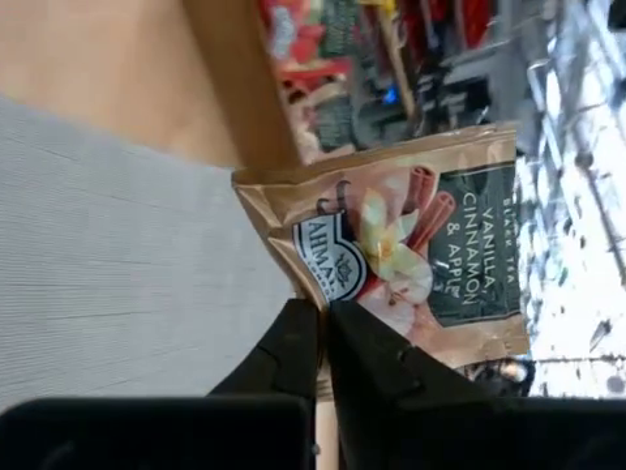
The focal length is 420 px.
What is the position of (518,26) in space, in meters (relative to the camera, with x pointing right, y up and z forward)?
(2.078, 2.117, 4.426)

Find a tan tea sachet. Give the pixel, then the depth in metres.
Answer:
[414,242], 0.115 metres

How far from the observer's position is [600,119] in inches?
154.53

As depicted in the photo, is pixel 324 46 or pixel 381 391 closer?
pixel 381 391

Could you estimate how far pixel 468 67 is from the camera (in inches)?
178.32

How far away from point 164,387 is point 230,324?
2.77 inches

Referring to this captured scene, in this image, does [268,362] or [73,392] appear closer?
[268,362]

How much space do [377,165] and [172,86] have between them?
184 mm

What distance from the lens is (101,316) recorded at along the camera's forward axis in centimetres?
17.6

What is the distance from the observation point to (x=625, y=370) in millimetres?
3468

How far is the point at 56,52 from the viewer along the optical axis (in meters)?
0.172

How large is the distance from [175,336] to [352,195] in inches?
6.01

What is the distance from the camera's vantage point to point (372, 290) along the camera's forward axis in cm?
11.2

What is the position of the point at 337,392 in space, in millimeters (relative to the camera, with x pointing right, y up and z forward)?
(5, -33, 88)

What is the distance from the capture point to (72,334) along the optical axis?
0.161 meters

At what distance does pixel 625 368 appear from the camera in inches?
136.60

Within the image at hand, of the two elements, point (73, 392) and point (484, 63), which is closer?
point (73, 392)

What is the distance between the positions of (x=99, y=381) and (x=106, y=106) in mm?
127
